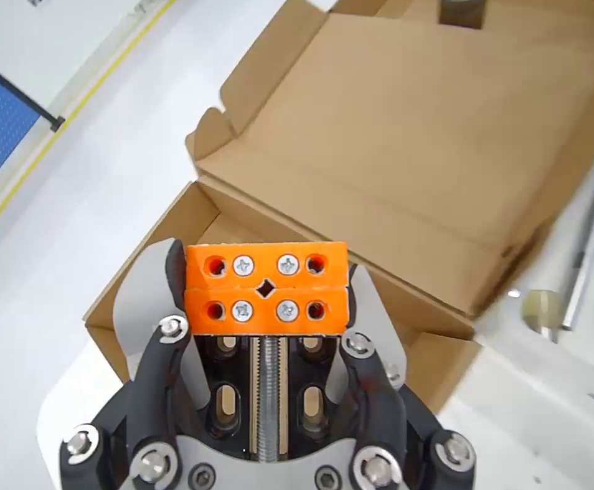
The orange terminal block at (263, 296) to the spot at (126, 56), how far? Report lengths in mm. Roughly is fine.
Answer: 2929 mm
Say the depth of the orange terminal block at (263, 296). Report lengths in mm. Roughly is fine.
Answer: 98 mm
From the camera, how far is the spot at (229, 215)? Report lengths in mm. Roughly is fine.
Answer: 384 mm
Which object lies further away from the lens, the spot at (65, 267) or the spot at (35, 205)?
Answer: The spot at (35, 205)
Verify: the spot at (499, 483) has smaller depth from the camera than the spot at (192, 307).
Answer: Nope
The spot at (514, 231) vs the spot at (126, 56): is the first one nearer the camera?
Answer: Yep
